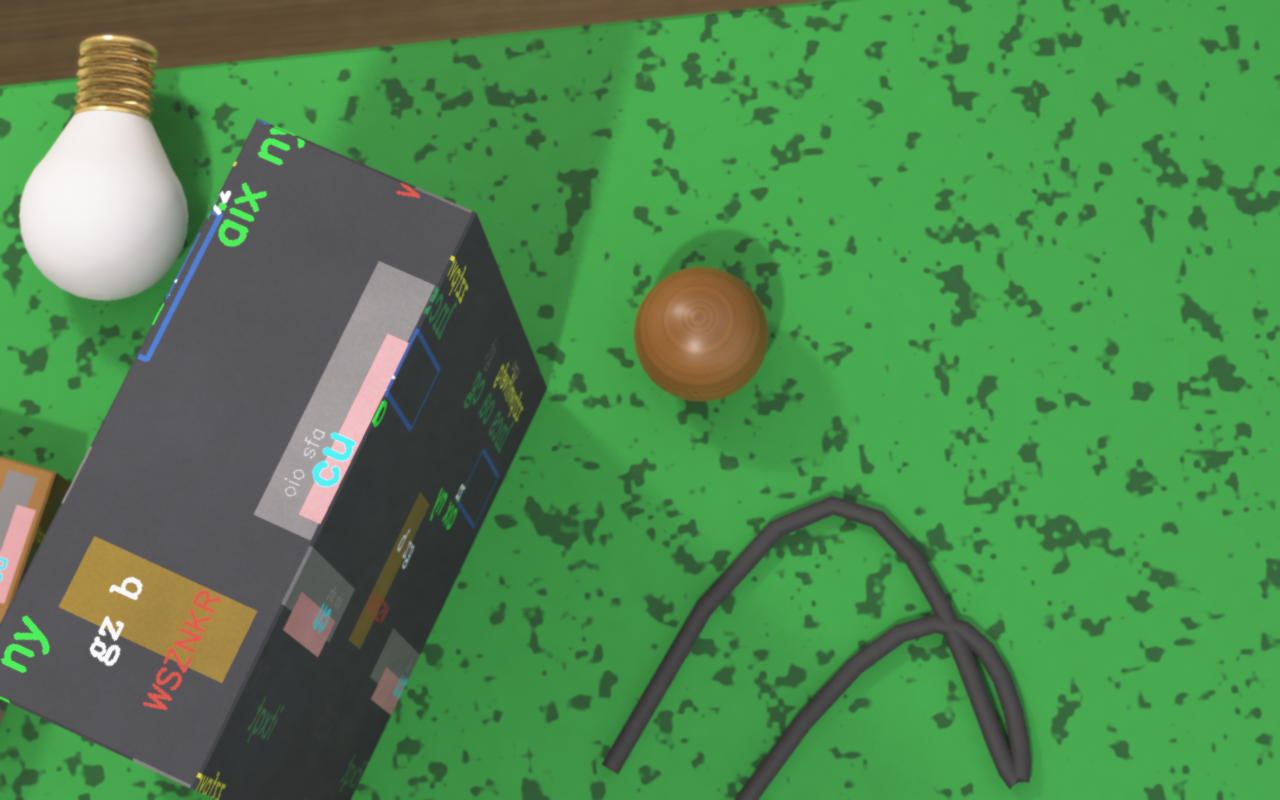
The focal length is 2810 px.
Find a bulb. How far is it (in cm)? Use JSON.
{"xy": [106, 183], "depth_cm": 88.1}
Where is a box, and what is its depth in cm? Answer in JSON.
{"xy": [280, 484], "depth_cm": 70.6}
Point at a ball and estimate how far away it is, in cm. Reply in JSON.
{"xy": [701, 334], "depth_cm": 86.9}
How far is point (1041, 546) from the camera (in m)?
0.890
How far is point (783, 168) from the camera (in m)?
0.923
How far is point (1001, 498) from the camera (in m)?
0.894
